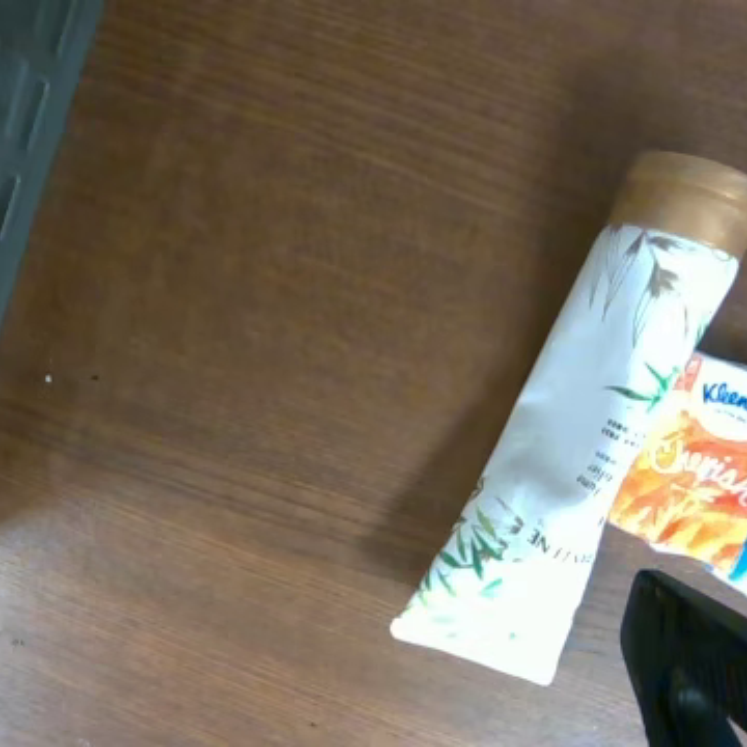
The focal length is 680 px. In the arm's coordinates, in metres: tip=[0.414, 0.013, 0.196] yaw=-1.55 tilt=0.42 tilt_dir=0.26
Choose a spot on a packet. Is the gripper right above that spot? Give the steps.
Packet: pixel (735, 422)
Where the gripper would land: (343, 431)
Gap right in the image ≈ 0.151 m
Gap up in the image ≈ 0.010 m
Image right, in the arm's axes = (cos(yaw), sin(yaw)) = (cos(-1.55), sin(-1.55)) = (0.021, -1.000)
Image up, in the arm's axes = (-sin(yaw), cos(yaw)) = (1.000, 0.021)
Move = gap right * image right + gap up * image up = 0.151 * (0.021, -1.000) + 0.010 * (1.000, 0.021) = (0.013, -0.151) m
New position = tip + move = (0.414, 0.013) + (0.013, -0.151) = (0.427, -0.138) m
Length of the move = sqrt(0.013^2 + (-0.151)^2) = 0.152 m
Lined up (within 0.02 m)? 0.152 >= 0.02, so no
